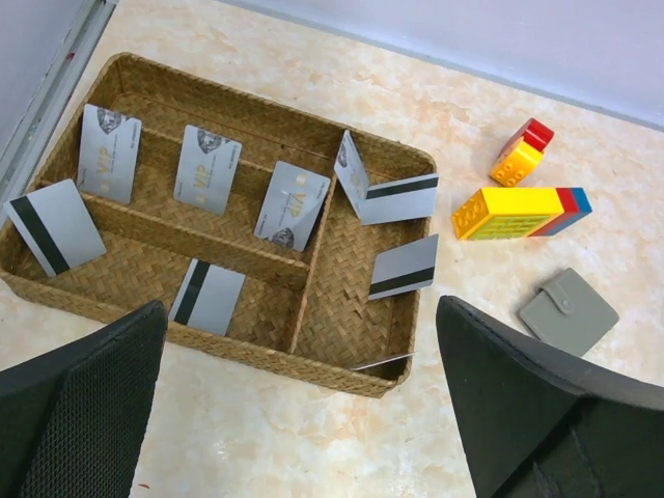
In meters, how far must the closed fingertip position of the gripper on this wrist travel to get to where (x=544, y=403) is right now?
0.081

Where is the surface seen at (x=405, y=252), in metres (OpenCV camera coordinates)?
(0.071, 0.004, 0.448)

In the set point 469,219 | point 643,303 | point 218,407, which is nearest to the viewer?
point 218,407

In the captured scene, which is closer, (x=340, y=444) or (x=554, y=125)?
(x=340, y=444)

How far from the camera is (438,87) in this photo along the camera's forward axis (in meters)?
0.626

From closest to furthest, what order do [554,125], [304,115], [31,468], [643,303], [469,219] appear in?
[31,468] < [304,115] < [469,219] < [643,303] < [554,125]

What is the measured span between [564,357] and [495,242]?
18.41 inches

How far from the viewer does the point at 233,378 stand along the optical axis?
399 mm

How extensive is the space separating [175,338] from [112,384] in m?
0.286

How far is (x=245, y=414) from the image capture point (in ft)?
1.277

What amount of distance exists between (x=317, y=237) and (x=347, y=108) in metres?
0.231

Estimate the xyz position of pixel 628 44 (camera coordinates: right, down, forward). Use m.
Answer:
(0.398, -0.276, 0.624)

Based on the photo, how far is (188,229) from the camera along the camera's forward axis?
38.3 centimetres

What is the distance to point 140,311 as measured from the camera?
12.5 cm

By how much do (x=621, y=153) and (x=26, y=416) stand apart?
780mm

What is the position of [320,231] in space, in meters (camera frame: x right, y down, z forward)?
(-0.012, -0.016, 0.413)

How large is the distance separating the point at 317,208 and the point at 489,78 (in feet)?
1.321

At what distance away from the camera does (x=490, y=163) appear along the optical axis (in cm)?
59.2

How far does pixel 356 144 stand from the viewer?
0.492 m

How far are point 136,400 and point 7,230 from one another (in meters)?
0.308

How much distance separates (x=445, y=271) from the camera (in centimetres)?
50.6

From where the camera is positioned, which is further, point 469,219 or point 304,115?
point 469,219

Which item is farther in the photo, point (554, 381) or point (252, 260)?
point (252, 260)

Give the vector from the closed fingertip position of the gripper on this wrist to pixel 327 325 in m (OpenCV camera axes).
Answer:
(0.004, 0.055, 0.291)

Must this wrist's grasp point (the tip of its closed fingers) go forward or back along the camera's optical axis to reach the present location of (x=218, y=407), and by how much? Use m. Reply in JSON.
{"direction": "forward", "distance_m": 0.236}

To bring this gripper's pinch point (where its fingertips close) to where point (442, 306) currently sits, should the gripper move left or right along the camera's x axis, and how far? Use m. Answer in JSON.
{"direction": "right", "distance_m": 0.044}

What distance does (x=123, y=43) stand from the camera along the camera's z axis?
0.519m
